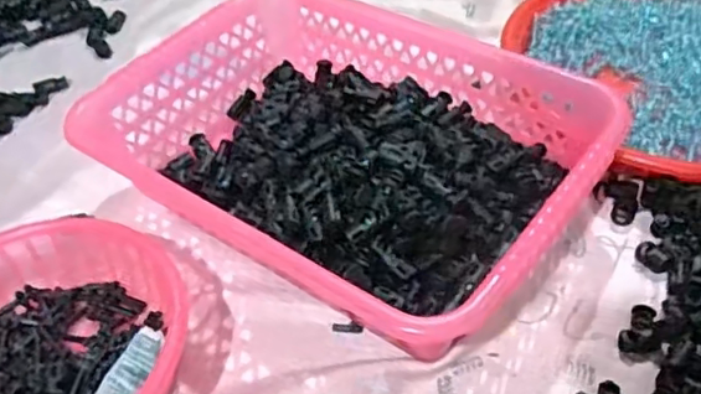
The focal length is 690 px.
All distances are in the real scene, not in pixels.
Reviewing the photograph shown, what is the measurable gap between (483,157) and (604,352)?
137mm

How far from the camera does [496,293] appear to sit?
331 mm

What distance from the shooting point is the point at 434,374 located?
37.4 centimetres

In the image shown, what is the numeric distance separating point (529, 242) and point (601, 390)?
0.09 metres

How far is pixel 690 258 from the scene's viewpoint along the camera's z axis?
0.40 metres

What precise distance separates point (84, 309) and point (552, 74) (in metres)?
0.33

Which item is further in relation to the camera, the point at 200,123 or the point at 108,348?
the point at 200,123

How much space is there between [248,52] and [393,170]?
21.1cm

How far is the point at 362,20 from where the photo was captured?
1.688ft

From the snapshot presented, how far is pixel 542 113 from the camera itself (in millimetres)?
449

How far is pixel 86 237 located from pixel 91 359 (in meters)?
0.08

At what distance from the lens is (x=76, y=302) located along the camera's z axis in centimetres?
43.4

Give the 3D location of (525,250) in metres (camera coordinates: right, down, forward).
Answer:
(0.087, 0.027, 0.341)

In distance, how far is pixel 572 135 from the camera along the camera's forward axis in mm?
439

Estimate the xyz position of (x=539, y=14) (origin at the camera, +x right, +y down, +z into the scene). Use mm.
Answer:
(154, -149, 567)

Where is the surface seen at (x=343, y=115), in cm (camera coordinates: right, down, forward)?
(-0.5, -5.5, 47.0)

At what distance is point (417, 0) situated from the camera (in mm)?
643

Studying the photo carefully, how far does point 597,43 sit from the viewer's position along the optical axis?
0.55m

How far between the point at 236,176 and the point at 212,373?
13.1 centimetres

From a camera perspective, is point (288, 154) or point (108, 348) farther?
point (288, 154)

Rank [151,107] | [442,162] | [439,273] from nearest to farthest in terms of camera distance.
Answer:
[439,273], [442,162], [151,107]

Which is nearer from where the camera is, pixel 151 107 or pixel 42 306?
pixel 42 306

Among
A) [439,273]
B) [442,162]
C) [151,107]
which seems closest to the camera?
[439,273]
